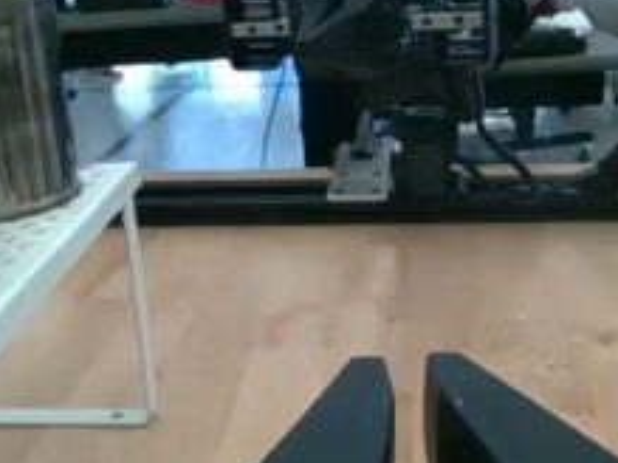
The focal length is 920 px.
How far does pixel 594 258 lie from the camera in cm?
67.3

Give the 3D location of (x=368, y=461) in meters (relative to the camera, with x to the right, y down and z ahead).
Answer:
(0.005, 0.019, 0.077)

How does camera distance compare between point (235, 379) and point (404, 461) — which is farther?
point (235, 379)

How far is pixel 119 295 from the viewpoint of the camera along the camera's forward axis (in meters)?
0.646

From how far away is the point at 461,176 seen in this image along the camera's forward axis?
31.29 inches

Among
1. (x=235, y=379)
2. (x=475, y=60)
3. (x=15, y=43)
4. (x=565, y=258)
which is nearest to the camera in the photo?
(x=15, y=43)

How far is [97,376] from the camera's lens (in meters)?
0.530

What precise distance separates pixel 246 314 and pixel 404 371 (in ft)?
0.425

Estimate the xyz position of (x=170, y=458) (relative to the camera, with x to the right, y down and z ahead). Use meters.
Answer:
(-0.068, 0.111, 0.447)

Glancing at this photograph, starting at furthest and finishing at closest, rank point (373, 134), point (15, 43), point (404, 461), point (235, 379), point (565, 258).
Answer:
point (373, 134), point (565, 258), point (235, 379), point (404, 461), point (15, 43)

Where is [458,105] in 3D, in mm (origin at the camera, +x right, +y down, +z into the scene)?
(123, -103, 752)

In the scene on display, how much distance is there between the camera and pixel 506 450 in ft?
0.257

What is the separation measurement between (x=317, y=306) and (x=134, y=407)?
16.2cm

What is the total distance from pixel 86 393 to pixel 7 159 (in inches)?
7.74

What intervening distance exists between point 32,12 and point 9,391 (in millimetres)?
246

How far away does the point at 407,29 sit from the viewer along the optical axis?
0.578 metres

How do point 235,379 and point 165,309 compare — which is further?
point 165,309

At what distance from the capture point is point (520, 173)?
2.570 ft

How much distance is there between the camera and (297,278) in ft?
2.175

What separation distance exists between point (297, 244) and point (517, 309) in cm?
20.2

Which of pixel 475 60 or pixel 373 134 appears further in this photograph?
pixel 373 134

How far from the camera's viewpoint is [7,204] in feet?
1.181

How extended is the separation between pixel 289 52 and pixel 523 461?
22.16 inches
